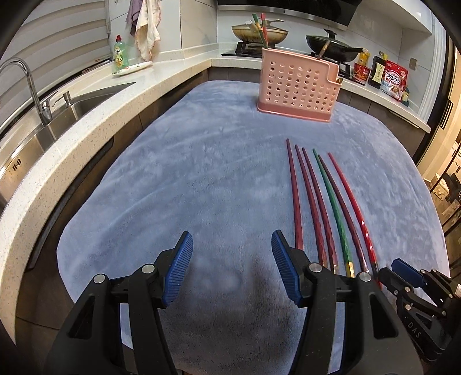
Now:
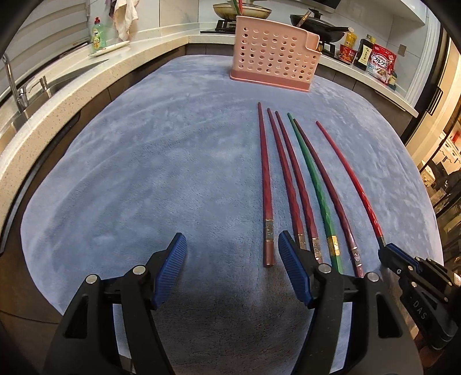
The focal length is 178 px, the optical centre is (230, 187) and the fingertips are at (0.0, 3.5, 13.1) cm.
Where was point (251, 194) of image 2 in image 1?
[286, 229]
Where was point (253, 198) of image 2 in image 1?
[287, 233]
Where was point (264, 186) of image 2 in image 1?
[296, 222]
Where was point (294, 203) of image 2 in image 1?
[319, 236]
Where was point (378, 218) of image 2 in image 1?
[388, 245]
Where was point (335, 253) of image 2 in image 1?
[351, 276]
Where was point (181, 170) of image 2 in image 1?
[226, 208]
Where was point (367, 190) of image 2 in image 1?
[380, 219]
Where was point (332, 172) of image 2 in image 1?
[350, 205]
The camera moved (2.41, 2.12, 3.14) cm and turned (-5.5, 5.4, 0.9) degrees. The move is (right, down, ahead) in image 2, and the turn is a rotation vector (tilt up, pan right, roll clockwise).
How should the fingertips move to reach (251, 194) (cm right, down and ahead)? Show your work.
Match in image 1: (286, 229)
Lens distortion: too large to triangulate
Depth ≈ 16.2 cm
Right of the camera = (x - centre x) · depth / focal length = (251 - 230) · 16.2 / 178 = 1.9 cm
Down from the camera = (y - centre y) · depth / focal length = (194 - 187) · 16.2 / 178 = 0.6 cm
Offset = (right, down, depth) - fingertips = (1.9, 0.6, 16.2) - (0.0, 3.5, 13.1) = (1.9, -2.9, 3.1) cm
Is that point where the fingertips would close? no
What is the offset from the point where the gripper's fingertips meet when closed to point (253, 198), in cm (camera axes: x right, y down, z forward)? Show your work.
Match in image 1: (287, 233)
Lens distortion: too large to triangulate
Depth ≈ 16.0 cm
Right of the camera = (x - centre x) · depth / focal length = (253 - 230) · 16.0 / 178 = 2.1 cm
Down from the camera = (y - centre y) · depth / focal length = (198 - 187) · 16.0 / 178 = 1.0 cm
Offset = (right, down, depth) - fingertips = (2.1, 1.0, 16.0) - (0.0, 3.5, 13.1) = (2.1, -2.5, 2.9) cm
Is that point where the fingertips would close? no
